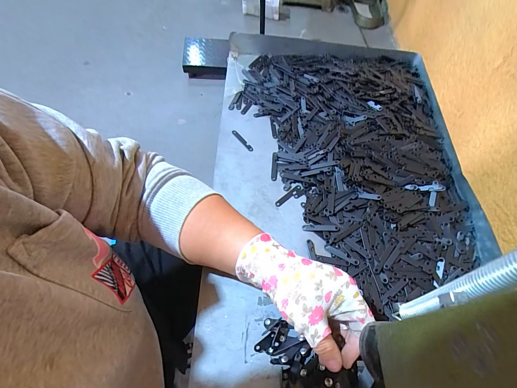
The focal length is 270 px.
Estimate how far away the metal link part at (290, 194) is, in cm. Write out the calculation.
Edges: (275, 204), (303, 188)
Real span: about 4.9 cm
Span in the image = sqrt((303 - 275)^2 + (204 - 188)^2) = 32 px
Depth = focal length * real span / span in the image = 270 * 4.9 / 32 = 41.3 cm
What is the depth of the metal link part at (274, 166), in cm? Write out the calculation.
Edges: (275, 152), (273, 181)
Real span: about 4.6 cm
Span in the image = sqrt((275 - 273)^2 + (181 - 152)^2) = 29 px
Depth = focal length * real span / span in the image = 270 * 4.6 / 29 = 42.8 cm
